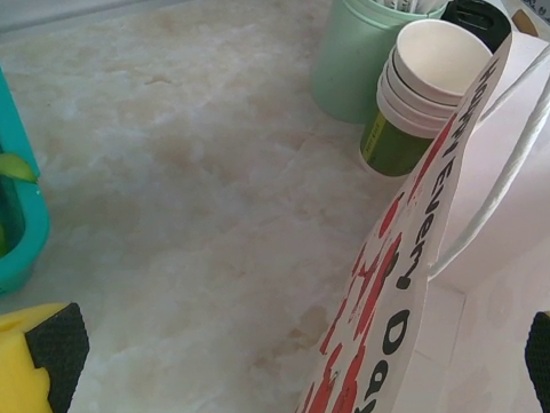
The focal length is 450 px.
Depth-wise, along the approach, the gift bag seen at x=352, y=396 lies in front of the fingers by 0.038 metres.
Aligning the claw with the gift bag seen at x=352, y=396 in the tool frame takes 0.016 metres to the right and 0.071 metres down.
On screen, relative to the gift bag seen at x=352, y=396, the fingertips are higher.
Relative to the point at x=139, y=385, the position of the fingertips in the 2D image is higher.
